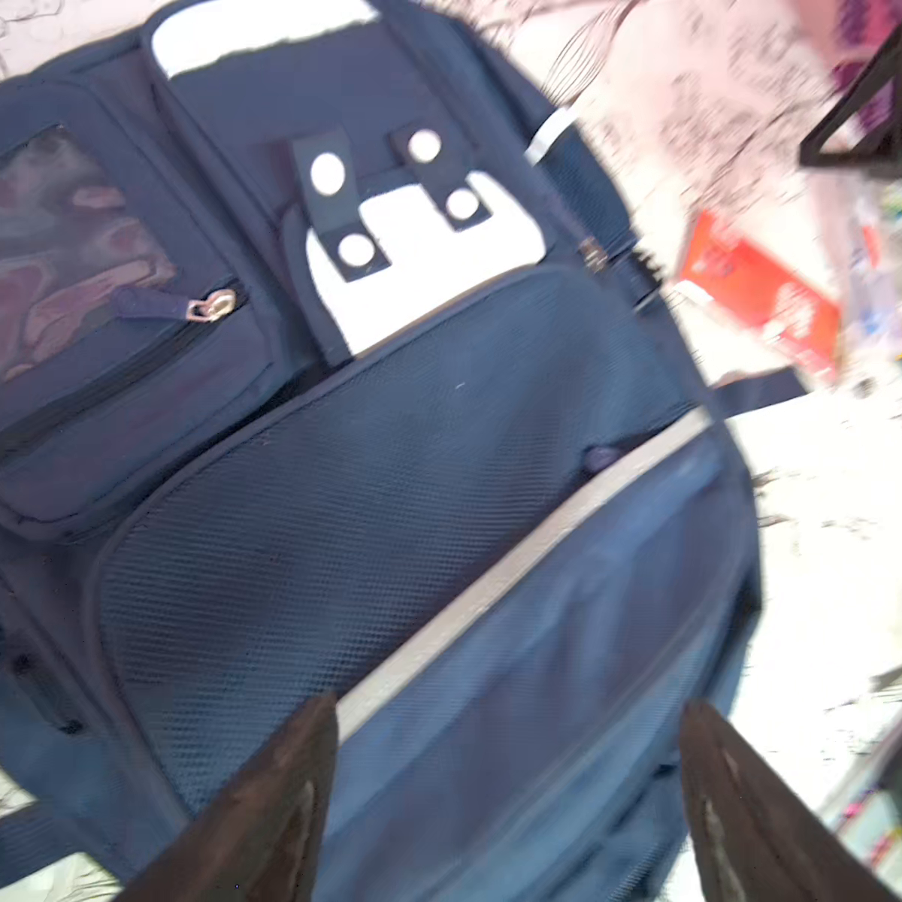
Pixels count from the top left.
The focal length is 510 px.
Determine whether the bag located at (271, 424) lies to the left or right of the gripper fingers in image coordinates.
left

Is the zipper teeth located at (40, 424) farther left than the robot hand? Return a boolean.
True

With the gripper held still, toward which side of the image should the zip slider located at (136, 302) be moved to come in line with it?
right

